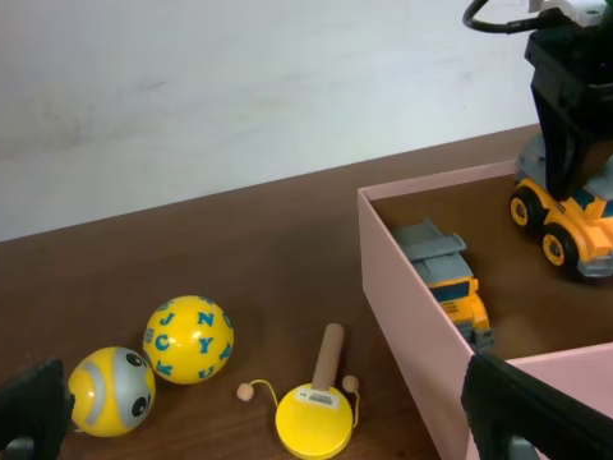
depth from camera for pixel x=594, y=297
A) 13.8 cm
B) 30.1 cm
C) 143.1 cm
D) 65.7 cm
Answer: B
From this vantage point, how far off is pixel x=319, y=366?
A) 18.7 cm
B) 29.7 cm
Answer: B
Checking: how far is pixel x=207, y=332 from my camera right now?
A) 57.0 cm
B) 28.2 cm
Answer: B
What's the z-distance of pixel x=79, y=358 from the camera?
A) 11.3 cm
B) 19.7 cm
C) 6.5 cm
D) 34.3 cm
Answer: D
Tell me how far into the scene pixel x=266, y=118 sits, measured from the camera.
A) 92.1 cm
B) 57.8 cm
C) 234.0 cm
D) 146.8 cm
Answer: B
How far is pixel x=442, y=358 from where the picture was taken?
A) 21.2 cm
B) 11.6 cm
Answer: A
